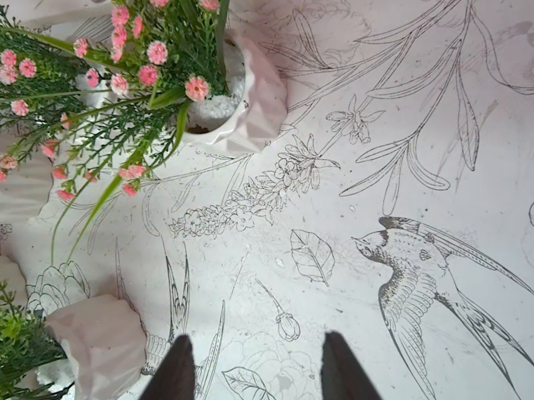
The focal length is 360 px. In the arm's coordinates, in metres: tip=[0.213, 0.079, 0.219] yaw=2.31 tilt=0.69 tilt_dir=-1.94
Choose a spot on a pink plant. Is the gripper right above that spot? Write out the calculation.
Pink plant: pixel (196, 88)
Where the gripper would land: (348, 257)
Gap right in the image: about -0.052 m
Gap up in the image: about 0.090 m
Image right, in the arm's axes = (cos(yaw), sin(yaw)) = (cos(2.31), sin(2.31)) = (-0.674, 0.739)
Image up, in the arm's axes = (-sin(yaw), cos(yaw)) = (-0.739, -0.674)
Move = gap right * image right + gap up * image up = -0.052 * (-0.674, 0.739) + 0.090 * (-0.739, -0.674) = (-0.031, -0.099) m
Goal = tip + move = (0.213, 0.079) + (-0.031, -0.099) = (0.182, -0.020) m
Length of the move = sqrt((-0.031)^2 + (-0.099)^2) = 0.104 m
Lined up (within 0.02 m)? 0.104 >= 0.02, so no
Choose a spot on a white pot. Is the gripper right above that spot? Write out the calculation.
White pot: pixel (246, 133)
Where the gripper would land: (348, 257)
Gap right in the image: about -0.066 m
Gap up in the image: about 0.089 m
Image right, in the arm's axes = (cos(yaw), sin(yaw)) = (cos(2.31), sin(2.31)) = (-0.674, 0.739)
Image up, in the arm's axes = (-sin(yaw), cos(yaw)) = (-0.739, -0.674)
Move = gap right * image right + gap up * image up = -0.066 * (-0.674, 0.739) + 0.089 * (-0.739, -0.674) = (-0.021, -0.109) m
Goal = tip + move = (0.213, 0.079) + (-0.021, -0.109) = (0.192, -0.030) m
Length of the move = sqrt((-0.021)^2 + (-0.109)^2) = 0.111 m
Lined up (within 0.02 m)? 0.111 >= 0.02, so no
